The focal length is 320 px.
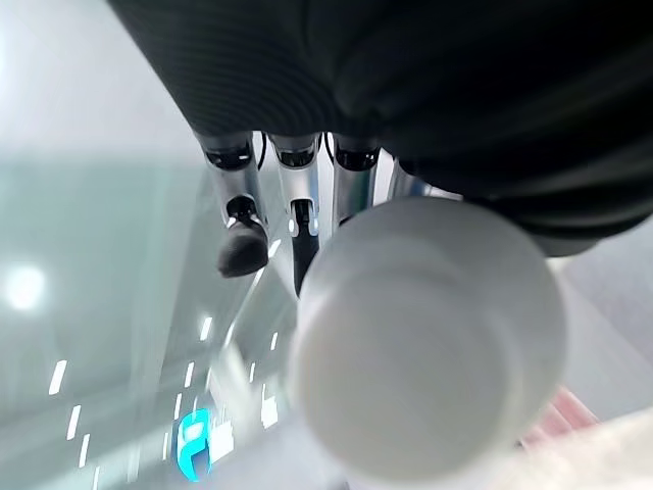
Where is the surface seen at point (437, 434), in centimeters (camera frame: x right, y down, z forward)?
(2.4, 4.0, 7.4)

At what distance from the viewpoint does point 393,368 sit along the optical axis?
7.3 centimetres

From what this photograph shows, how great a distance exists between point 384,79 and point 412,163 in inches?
1.21

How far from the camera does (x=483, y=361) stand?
0.07m

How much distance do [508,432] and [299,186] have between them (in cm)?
12.1

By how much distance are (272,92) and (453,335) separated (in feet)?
0.21

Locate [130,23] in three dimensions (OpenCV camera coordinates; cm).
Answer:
(-4.3, -5.1, 6.7)

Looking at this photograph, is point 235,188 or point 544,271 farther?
point 235,188

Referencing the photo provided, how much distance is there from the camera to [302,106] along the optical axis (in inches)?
2.83

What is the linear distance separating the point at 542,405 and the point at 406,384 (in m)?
0.04

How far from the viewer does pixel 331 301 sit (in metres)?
0.08

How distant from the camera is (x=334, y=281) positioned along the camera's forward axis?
8.5 centimetres

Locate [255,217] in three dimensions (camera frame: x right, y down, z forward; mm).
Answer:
(-35, -20, 142)

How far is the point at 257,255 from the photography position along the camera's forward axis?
138mm

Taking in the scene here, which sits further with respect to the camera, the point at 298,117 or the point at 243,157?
the point at 243,157

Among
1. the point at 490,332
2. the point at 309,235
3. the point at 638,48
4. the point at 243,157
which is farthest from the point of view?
the point at 309,235

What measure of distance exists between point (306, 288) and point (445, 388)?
5.7 cm

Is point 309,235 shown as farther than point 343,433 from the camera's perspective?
Yes

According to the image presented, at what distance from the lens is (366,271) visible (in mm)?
79

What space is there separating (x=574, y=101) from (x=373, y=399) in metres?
0.07

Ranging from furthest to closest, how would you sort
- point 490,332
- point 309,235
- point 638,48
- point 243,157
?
point 309,235 → point 243,157 → point 490,332 → point 638,48

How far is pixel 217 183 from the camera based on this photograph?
0.13 metres

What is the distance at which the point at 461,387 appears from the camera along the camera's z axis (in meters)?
0.07
